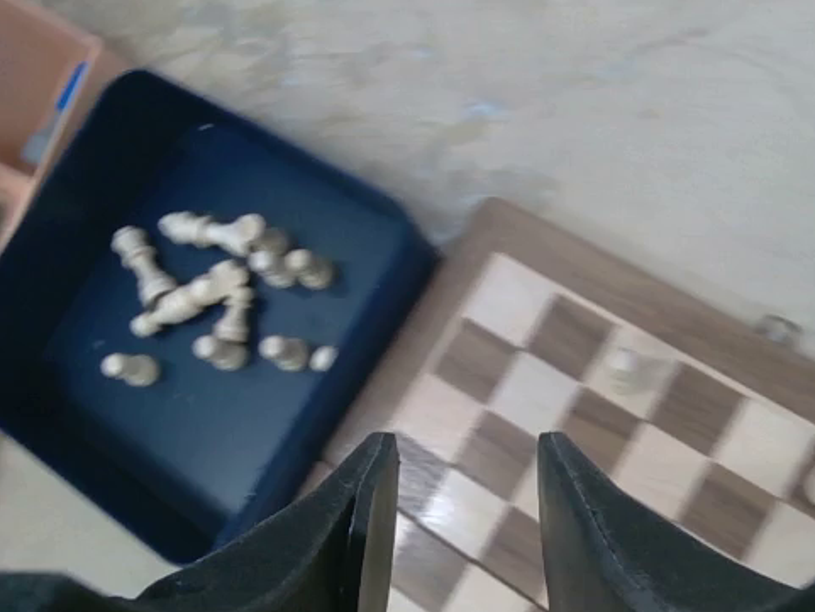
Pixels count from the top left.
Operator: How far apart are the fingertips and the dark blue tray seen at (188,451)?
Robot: 27.1 cm.
